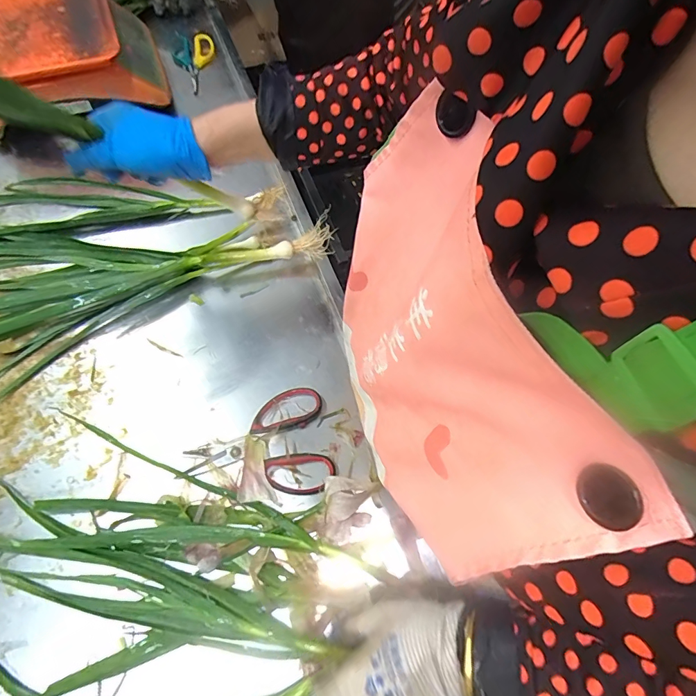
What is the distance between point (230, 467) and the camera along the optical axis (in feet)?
1.604

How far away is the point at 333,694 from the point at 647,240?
383 millimetres

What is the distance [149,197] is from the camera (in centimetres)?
63.3

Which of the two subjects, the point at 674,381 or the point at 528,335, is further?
the point at 528,335

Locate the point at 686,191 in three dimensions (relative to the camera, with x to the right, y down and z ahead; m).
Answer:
(0.115, -0.053, 0.142)

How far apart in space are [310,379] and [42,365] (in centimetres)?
33.9

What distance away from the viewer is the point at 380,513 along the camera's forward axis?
0.475 meters

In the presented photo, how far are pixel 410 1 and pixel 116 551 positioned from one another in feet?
3.672

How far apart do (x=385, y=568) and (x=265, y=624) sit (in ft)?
0.437

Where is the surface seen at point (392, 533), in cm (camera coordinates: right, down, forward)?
(4.9, 20.8, 46.9)

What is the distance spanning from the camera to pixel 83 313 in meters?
0.544

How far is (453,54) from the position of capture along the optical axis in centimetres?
17.5

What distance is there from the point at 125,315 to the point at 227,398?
0.601 feet

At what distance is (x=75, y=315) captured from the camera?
54.4 centimetres

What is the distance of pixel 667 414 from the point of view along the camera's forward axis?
0.132 metres

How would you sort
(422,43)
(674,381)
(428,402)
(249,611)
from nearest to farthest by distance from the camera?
(674,381) → (428,402) → (422,43) → (249,611)

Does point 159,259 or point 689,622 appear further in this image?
point 159,259

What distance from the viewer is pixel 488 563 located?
206mm

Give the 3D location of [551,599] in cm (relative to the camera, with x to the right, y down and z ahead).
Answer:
(9.7, 11.9, 19.9)

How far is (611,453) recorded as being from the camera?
157 millimetres

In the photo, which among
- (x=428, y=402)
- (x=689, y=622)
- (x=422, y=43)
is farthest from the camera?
(x=422, y=43)

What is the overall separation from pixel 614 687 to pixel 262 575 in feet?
1.039
